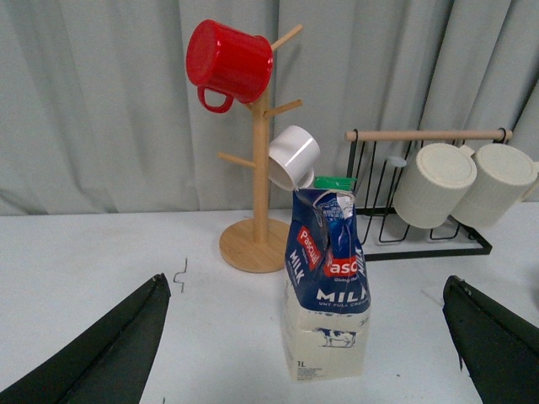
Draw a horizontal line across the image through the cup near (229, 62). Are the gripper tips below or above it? In the image, the gripper tips are below the cup near (229, 62).
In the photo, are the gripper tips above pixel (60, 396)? Yes.
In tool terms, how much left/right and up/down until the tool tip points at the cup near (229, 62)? About 48 mm to the left and 27 mm up.
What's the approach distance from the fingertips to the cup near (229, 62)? About 285 mm along the axis.
